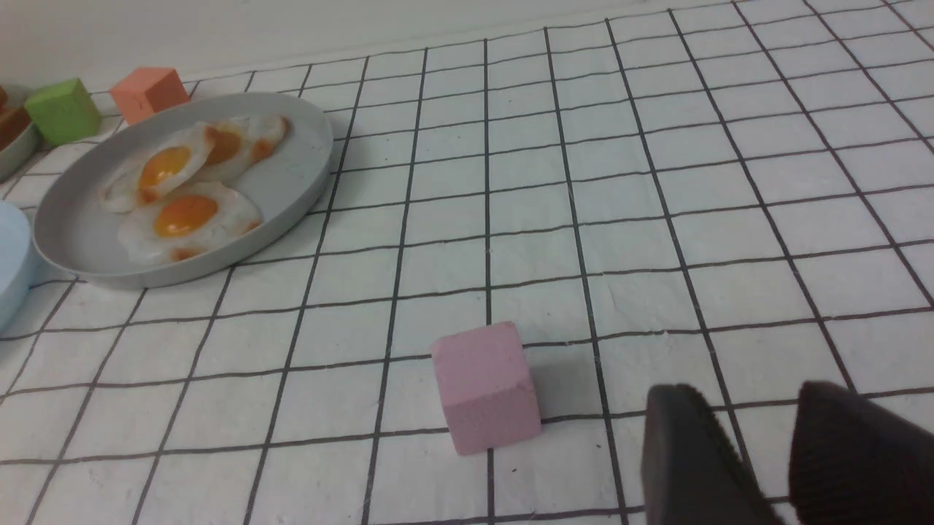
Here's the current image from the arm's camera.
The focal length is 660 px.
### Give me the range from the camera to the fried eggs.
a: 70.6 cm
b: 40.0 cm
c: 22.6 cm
b

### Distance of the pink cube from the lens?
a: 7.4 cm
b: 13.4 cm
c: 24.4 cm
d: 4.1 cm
c

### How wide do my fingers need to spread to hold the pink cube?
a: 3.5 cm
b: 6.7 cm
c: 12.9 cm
a

